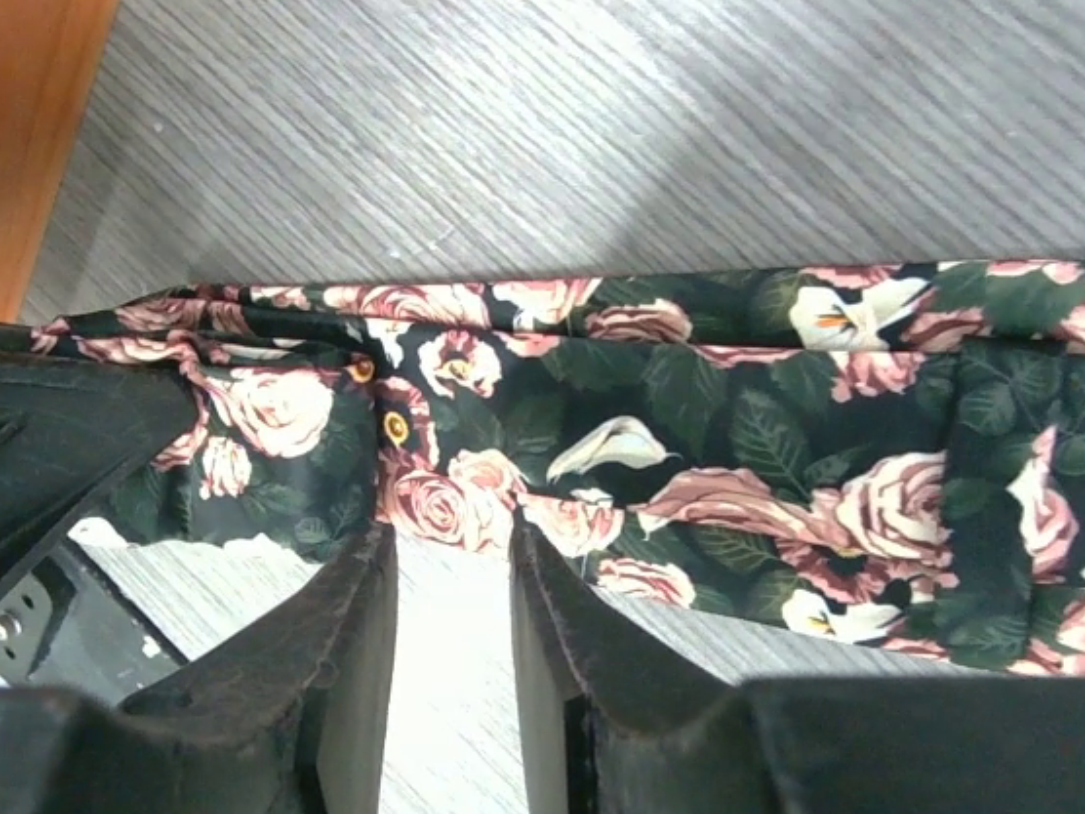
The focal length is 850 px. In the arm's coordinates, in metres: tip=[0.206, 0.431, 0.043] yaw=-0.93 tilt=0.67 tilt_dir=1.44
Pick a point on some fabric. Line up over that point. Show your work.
Fabric: at (951, 459)
Going straight down, the gripper lands at: (503, 496)
Offset right in the image ≈ 0.073 m
Offset up in the image ≈ 0.027 m
Image right, in the arm's axes = (cos(yaw), sin(yaw)) = (cos(-0.93), sin(-0.93)) = (0.598, -0.802)
Image up, in the arm's axes = (-sin(yaw), cos(yaw)) = (0.802, 0.598)
Move = offset right × image right + offset up × image up = 0.073 × (0.598, -0.802) + 0.027 × (0.802, 0.598) = (0.065, -0.042) m
Goal = tip + move = (0.206, 0.431) + (0.065, -0.042) = (0.271, 0.389) m
Length of the move = √(0.065² + (-0.042)²) = 0.077 m
Lined up already (within 0.02 m)? 0.077 ≥ 0.02, so no
